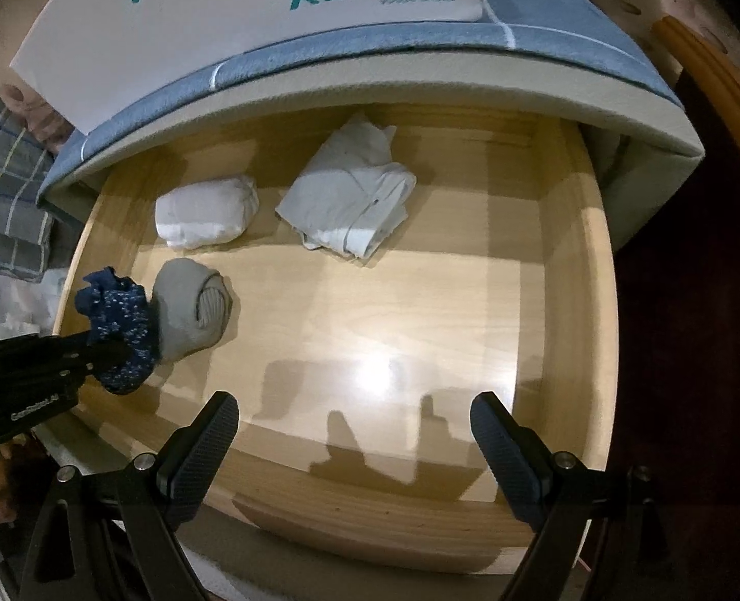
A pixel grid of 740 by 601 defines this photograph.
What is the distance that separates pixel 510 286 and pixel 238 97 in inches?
7.49

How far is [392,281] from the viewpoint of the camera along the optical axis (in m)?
0.213

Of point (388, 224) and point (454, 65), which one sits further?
point (388, 224)

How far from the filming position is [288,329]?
217 mm

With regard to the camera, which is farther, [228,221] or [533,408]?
[228,221]

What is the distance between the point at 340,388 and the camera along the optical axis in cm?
19.8

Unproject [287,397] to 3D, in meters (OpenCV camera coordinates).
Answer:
(-0.056, 0.066, 0.202)

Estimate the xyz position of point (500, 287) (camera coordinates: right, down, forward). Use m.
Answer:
(0.087, -0.009, 0.198)

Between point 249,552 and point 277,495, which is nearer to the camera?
point 249,552

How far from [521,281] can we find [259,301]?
18.8 cm

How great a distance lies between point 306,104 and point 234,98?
0.110ft

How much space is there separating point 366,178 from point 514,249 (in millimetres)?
113

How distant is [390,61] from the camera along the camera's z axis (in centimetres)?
9.1

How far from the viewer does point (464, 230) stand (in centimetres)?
21.4

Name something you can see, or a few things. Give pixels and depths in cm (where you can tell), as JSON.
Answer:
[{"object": "white XINCCI box", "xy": [253, 12]}, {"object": "blue-covered mattress", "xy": [355, 47], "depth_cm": 9.3}]

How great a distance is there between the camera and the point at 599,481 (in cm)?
5.5

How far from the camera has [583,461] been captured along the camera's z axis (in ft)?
0.331

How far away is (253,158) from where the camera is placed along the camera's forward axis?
0.906ft
